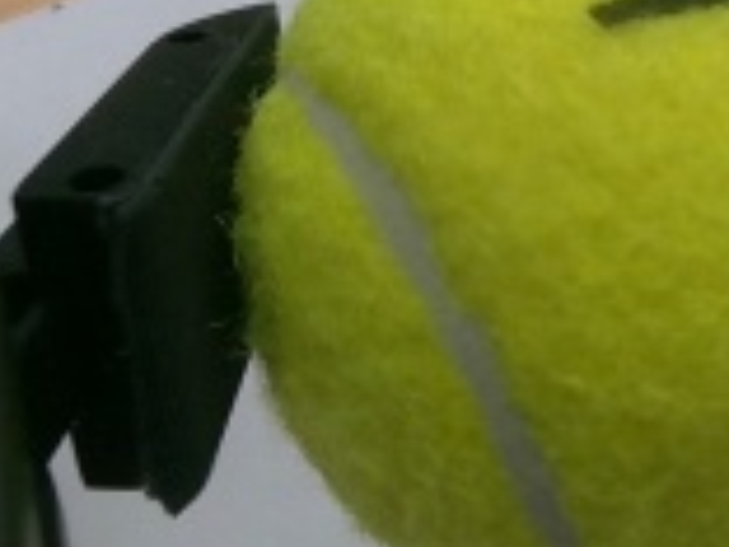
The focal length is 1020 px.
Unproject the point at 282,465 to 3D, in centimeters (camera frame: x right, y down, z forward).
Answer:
(-1.8, 4.5, 25.8)

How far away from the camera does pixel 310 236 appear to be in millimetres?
82

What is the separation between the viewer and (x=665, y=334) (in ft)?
0.215

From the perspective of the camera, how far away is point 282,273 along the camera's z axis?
85mm

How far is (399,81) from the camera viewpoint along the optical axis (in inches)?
2.98

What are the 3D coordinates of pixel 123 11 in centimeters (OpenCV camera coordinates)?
(-7.7, -8.6, 34.5)

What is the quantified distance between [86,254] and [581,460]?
39 mm

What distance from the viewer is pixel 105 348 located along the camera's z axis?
0.084 m

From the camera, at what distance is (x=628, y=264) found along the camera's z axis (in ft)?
0.216

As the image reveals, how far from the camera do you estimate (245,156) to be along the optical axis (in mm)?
92

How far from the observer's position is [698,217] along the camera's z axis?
64mm

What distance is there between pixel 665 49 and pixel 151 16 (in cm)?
29.8

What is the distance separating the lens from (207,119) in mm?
90

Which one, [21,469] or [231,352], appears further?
[231,352]

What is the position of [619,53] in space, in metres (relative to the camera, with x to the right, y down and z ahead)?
(0.017, -0.015, 0.067)

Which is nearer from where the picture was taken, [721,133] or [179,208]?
[721,133]

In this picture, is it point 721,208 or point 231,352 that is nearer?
point 721,208

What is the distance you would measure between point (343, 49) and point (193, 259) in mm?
21

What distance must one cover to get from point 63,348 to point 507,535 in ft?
0.123

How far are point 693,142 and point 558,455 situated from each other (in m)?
0.024
